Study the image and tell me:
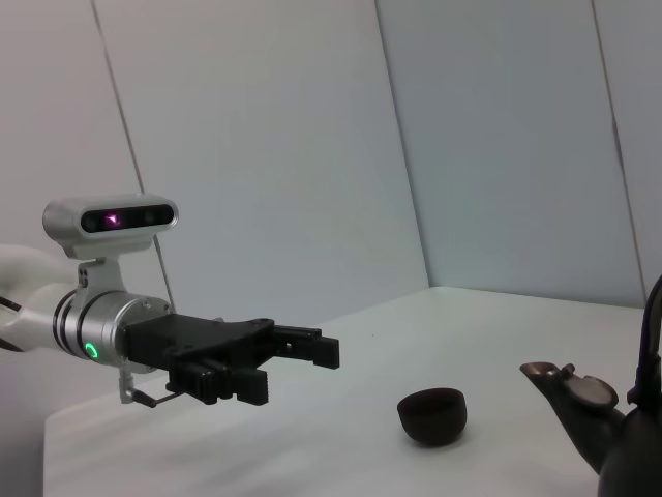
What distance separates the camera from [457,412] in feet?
1.500

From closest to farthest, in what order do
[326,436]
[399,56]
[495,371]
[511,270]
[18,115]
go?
[326,436] → [495,371] → [18,115] → [511,270] → [399,56]

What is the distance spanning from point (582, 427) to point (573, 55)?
0.501 metres

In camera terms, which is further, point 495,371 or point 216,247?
point 216,247

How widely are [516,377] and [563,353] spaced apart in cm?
6.6

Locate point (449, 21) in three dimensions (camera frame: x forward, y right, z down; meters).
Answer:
(0.819, 0.145, -0.297)

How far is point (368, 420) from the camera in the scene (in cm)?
53.5

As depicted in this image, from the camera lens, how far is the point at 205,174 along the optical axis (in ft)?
2.755

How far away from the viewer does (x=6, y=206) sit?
73.9cm

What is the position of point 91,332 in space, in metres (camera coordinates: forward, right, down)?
(0.443, -0.173, 0.058)

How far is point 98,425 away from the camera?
684 millimetres

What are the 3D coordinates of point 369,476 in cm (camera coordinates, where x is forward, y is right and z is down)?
(44.0, 2.2, 15.8)

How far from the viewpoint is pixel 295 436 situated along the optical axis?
21.18 inches

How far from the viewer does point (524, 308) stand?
77.7 centimetres

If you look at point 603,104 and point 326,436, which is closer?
point 326,436

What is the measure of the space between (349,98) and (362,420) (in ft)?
1.765

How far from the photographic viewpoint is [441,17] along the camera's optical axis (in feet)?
2.725

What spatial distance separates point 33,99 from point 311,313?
0.454m

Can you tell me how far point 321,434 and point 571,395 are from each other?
28.0cm

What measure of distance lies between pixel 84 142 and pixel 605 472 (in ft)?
2.297

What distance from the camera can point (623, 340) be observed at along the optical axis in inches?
23.55

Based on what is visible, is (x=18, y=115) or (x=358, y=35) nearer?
(x=18, y=115)

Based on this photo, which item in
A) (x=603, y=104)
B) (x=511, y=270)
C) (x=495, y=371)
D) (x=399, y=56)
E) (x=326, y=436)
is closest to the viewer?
(x=326, y=436)
